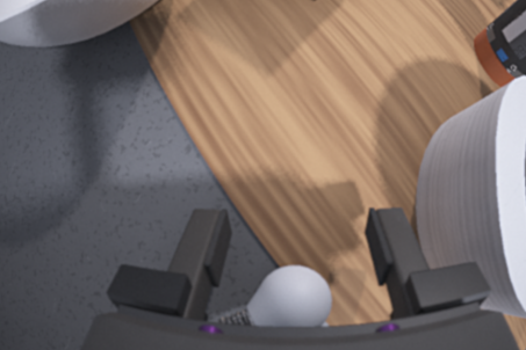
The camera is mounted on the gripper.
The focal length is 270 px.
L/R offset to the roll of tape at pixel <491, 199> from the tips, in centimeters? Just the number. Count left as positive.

-6.2

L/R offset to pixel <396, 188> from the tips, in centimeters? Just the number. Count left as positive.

-4.4

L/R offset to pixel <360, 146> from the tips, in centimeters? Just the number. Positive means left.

-2.8

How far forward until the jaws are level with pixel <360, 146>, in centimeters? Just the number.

3.3

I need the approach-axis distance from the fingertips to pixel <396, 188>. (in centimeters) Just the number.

2.3

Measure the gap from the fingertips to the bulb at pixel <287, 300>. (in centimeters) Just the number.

2.9

